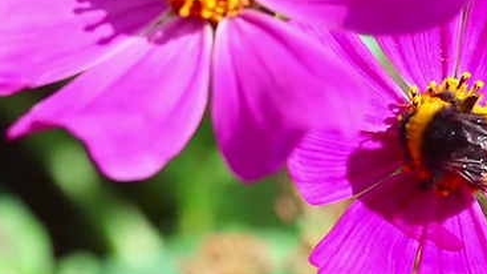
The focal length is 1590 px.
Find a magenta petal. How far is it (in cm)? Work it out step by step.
Location: (134, 103)
Endpoints: (9, 135), (208, 57)
Size in pixels = sqrt((208 - 9)**2 + (135 - 57)**2) = 214 px
True size ~ 3.1 cm
Distance = focal length * true size / size in pixels = 1590 * 3.1 / 214 = 23.0 cm
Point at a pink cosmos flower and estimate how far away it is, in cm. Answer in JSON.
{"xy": [482, 156], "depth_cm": 23.3}
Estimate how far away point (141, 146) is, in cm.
21.7
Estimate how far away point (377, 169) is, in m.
0.241
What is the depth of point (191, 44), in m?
0.244
